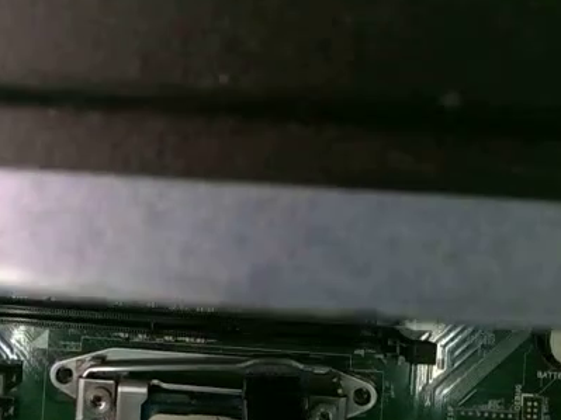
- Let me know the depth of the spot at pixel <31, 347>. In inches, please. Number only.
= 6.9
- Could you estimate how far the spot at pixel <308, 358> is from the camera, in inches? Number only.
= 6.9
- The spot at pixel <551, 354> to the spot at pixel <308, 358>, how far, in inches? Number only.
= 3.0
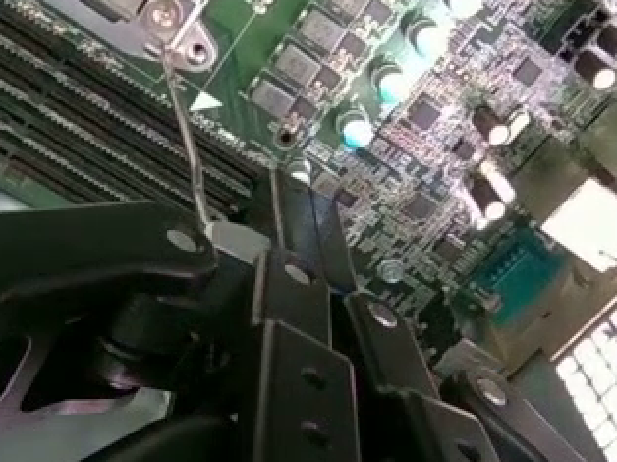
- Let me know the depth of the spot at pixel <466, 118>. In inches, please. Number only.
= 8.5
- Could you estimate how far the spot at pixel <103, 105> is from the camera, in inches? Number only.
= 8.0
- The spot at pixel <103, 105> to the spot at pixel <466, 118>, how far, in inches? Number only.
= 3.8
